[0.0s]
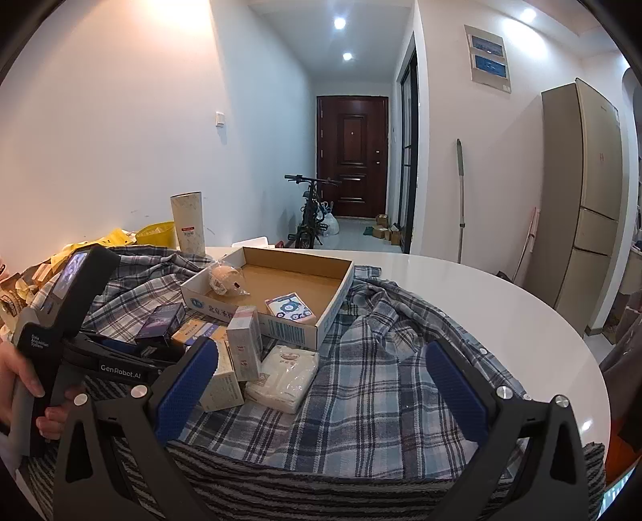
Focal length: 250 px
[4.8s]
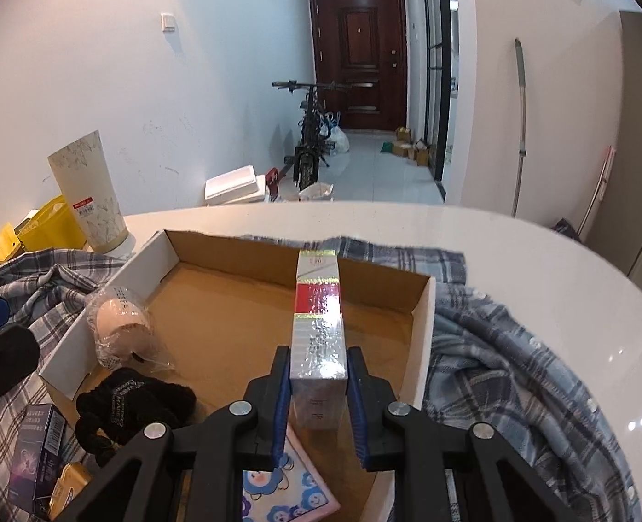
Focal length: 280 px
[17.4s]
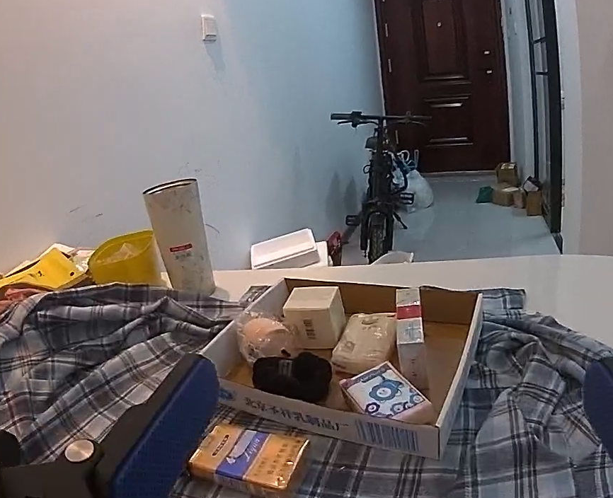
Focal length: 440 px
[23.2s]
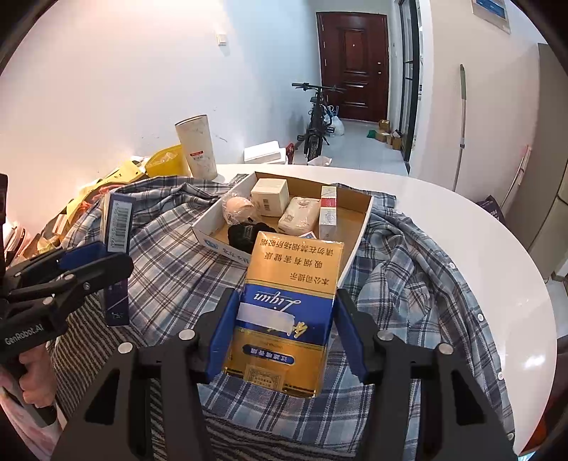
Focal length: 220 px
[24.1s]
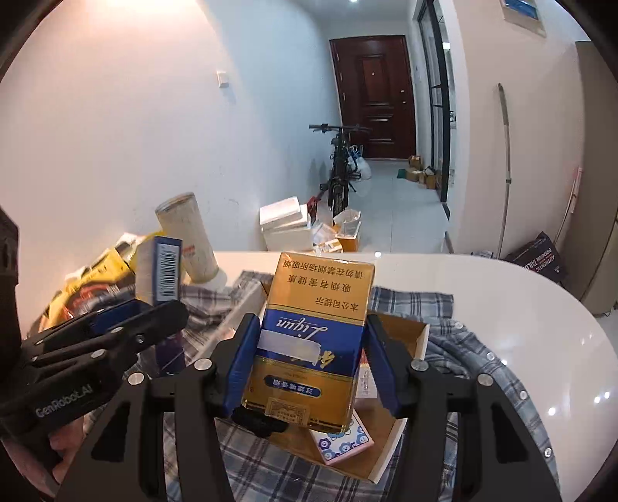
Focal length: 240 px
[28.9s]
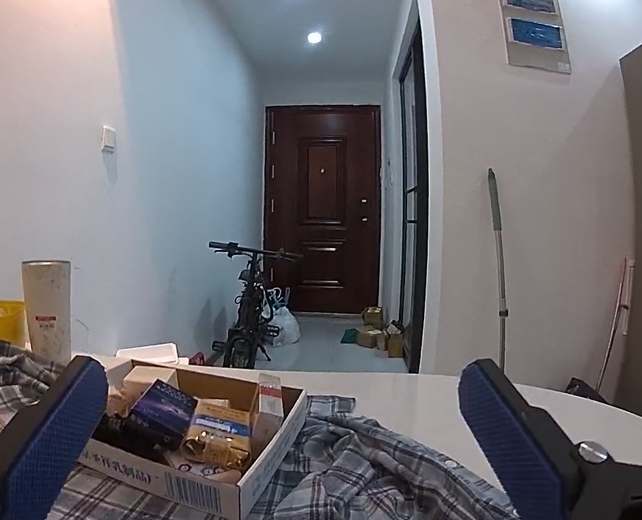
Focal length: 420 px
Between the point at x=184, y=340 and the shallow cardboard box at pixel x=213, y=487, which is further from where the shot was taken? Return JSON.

{"value": "point at x=184, y=340"}

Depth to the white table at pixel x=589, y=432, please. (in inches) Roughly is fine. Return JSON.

{"value_in": 16}

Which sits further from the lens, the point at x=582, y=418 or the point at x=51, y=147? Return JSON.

{"value": "point at x=51, y=147"}

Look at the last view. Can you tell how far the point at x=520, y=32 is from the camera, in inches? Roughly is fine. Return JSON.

{"value_in": 58}

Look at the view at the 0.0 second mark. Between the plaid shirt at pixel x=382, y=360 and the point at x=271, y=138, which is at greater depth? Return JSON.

{"value": "point at x=271, y=138"}

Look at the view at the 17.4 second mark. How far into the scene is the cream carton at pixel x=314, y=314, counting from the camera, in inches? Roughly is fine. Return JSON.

{"value_in": 17}

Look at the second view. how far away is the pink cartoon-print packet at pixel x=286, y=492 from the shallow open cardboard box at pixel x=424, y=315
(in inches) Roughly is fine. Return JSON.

{"value_in": 5}

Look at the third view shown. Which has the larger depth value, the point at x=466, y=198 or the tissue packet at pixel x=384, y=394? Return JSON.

{"value": "point at x=466, y=198"}

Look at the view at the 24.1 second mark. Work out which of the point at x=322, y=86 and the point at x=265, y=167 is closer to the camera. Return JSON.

{"value": "point at x=265, y=167"}

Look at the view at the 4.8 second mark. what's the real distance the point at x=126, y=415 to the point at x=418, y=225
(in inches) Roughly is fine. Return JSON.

{"value_in": 13}

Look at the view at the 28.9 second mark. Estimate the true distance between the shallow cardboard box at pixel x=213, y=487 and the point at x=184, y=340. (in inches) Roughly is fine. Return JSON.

{"value_in": 84}

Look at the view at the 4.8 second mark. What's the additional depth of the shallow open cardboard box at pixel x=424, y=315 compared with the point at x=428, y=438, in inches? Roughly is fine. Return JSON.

{"value_in": 4}

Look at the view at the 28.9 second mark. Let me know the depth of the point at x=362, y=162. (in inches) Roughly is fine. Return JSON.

{"value_in": 167}

